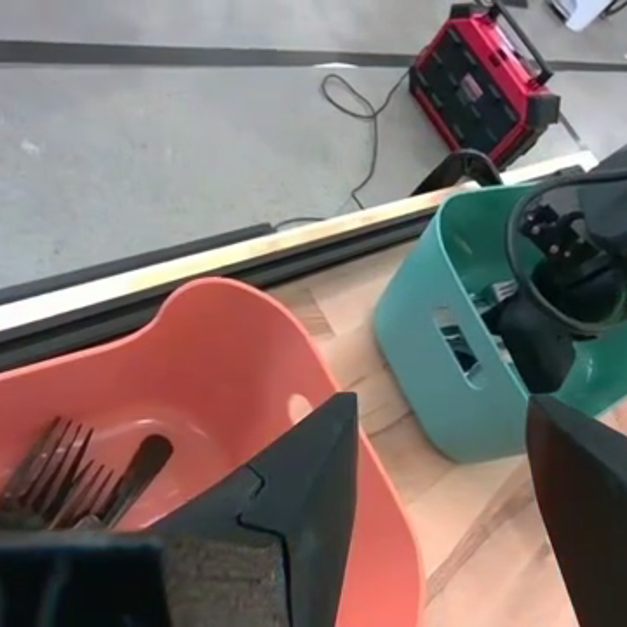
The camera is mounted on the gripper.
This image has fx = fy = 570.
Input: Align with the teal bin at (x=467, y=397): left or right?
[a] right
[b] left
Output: a
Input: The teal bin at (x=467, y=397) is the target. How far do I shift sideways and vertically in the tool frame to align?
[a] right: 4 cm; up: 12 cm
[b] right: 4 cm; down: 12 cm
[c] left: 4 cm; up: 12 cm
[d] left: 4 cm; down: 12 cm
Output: b
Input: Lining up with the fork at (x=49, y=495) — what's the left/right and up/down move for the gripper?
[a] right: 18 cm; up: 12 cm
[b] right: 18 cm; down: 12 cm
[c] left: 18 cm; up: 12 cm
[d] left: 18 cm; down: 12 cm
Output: d
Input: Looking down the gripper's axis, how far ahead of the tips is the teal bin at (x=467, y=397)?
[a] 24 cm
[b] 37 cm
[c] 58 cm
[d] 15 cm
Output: a
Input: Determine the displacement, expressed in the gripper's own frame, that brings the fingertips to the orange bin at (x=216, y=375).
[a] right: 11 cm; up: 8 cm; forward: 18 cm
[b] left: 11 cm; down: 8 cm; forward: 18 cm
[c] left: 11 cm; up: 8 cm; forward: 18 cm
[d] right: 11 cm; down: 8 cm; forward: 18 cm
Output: b
